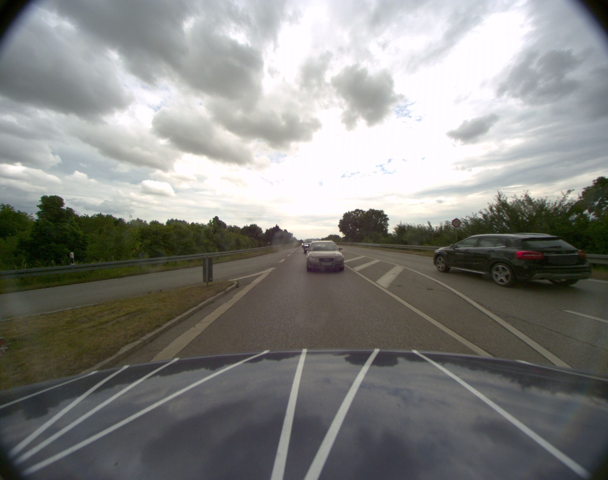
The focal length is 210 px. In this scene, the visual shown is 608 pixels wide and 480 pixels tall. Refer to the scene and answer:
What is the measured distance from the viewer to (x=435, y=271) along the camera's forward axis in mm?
9855

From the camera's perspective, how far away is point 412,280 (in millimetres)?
7776

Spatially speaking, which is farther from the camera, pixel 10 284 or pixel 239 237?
pixel 239 237

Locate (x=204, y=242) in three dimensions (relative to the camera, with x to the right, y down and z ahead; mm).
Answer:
(-13519, 43, 28626)

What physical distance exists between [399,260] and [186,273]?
13077mm

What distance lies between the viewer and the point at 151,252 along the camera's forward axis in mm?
19901

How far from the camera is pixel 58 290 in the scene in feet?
27.7

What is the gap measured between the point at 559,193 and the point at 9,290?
24.9 meters

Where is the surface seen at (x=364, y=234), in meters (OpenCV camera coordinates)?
(13.89, -1.71, 49.99)

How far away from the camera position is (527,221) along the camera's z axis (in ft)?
37.8

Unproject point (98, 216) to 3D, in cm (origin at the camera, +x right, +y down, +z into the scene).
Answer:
(-5282, -669, 5459)

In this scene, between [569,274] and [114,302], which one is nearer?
[569,274]

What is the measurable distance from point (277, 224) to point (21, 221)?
5287 centimetres

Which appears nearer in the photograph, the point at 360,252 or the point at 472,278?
the point at 472,278

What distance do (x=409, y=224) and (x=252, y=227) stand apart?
59.1 m

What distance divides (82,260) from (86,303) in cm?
1719

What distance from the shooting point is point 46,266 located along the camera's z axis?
16.3 meters

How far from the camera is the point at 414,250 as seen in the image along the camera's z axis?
22.4 meters

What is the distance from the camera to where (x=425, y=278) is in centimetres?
808

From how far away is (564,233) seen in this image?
942 centimetres

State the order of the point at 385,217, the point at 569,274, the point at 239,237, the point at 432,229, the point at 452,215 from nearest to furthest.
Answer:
the point at 569,274
the point at 452,215
the point at 432,229
the point at 239,237
the point at 385,217

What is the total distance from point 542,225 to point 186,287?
1567 centimetres

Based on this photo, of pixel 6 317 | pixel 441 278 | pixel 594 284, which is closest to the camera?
pixel 594 284
